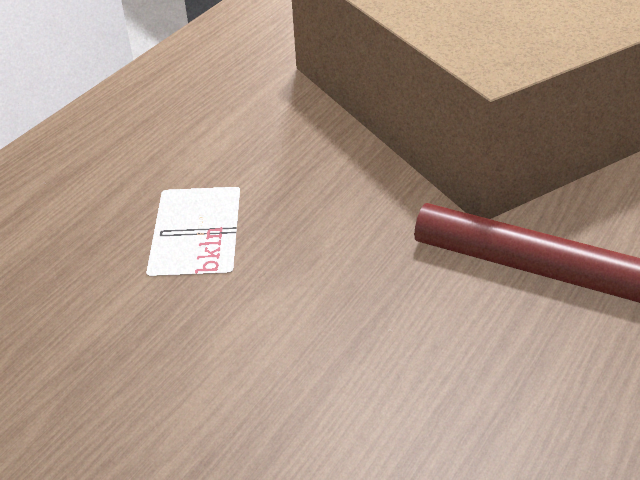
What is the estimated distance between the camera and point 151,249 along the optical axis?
0.575m

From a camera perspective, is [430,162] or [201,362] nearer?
[201,362]

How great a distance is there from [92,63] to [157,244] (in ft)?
5.403

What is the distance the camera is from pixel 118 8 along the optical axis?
2.125m

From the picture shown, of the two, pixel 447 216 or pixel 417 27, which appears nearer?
pixel 447 216

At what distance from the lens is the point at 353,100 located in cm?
66.9

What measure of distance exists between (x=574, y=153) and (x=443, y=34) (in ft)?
0.381

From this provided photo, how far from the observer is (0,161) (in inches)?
25.87

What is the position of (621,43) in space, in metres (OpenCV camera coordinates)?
(0.188, -0.122, 0.560)

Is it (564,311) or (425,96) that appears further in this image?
(425,96)

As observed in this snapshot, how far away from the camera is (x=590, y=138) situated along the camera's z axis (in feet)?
1.937

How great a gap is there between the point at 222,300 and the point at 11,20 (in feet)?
5.039

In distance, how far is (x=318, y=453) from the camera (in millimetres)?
453

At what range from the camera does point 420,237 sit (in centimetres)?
55.6

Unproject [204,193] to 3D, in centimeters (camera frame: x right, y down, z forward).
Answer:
(-7.9, -3.2, 61.6)

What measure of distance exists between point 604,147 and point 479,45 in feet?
0.380

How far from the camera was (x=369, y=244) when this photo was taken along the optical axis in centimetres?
57.0
